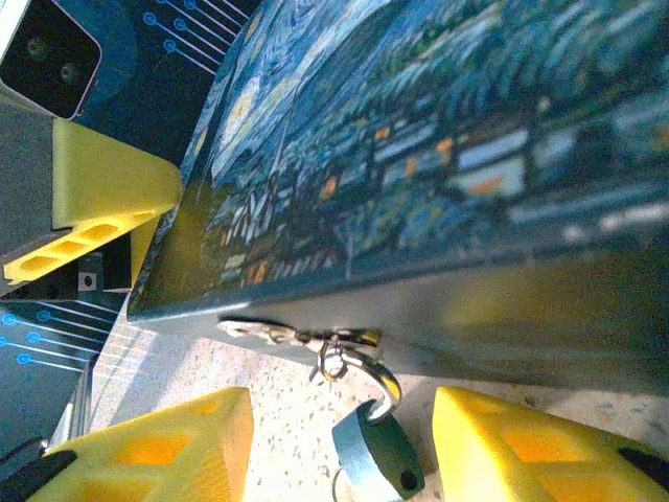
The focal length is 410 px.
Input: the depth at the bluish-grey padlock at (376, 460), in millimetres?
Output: It's roughly 102 mm from the lens.
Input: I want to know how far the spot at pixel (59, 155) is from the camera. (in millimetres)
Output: Maybe 120 mm.
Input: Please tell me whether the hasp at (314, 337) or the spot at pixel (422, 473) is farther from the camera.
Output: The spot at pixel (422, 473) lies farther out.
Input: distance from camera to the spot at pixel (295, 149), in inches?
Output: Depth: 2.7 in.
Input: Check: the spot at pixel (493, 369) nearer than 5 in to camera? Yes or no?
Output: yes
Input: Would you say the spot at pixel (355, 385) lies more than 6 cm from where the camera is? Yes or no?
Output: yes
